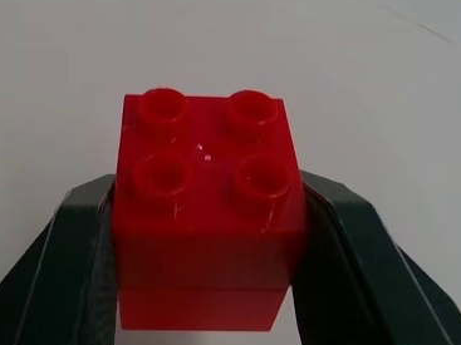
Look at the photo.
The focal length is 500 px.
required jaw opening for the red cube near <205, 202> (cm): 3.0
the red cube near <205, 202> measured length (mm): 45
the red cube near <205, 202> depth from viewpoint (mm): 77
